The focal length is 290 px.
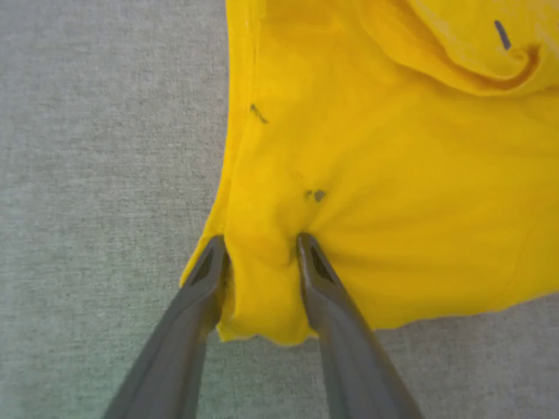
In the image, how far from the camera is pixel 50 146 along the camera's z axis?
96mm

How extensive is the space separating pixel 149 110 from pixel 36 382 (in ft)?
0.309

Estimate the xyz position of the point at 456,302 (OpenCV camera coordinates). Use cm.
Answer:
(6.0, 3.1, 9.8)

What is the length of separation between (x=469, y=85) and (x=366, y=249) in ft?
0.235

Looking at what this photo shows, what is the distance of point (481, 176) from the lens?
0.340 feet

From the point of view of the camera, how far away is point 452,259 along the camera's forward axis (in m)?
0.100

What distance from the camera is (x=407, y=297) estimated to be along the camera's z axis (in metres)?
0.097

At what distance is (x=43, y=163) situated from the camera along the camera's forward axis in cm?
9.4

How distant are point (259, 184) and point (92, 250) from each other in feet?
0.190

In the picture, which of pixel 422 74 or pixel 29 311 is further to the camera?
pixel 422 74

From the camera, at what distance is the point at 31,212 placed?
9.1 centimetres

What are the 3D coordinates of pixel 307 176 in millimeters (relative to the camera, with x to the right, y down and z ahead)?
(10, -11, 98)

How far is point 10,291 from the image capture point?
0.285 feet

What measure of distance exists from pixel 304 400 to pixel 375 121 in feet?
0.319

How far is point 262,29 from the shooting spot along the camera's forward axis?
0.107m

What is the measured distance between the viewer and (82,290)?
8.9 cm

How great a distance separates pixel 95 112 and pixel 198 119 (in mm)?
37

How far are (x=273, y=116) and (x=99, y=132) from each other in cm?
6.1

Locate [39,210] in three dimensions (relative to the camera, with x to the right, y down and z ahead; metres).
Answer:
(-0.079, 0.001, 0.092)

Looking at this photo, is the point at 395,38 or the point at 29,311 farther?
the point at 395,38
